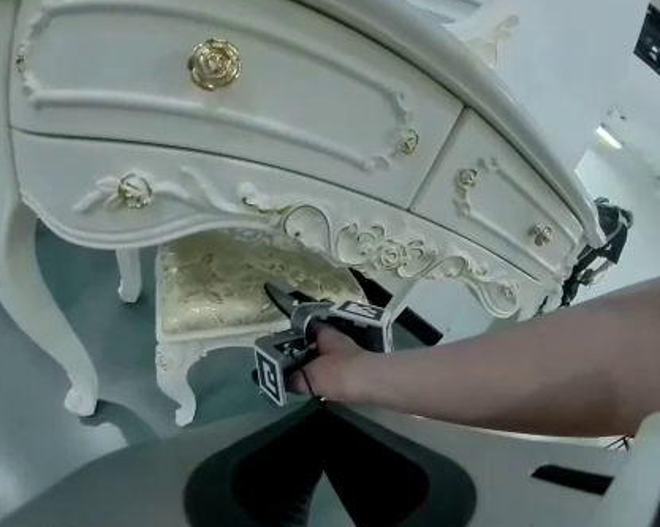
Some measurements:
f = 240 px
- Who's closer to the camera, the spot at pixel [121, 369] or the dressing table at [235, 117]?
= dressing table at [235, 117]
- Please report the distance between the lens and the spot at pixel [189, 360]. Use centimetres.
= 27.3
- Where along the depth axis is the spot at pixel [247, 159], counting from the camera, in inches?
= 6.5
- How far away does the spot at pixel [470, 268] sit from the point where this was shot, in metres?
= 0.295
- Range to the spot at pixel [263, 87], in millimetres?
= 137
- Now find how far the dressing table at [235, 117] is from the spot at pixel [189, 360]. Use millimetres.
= 286
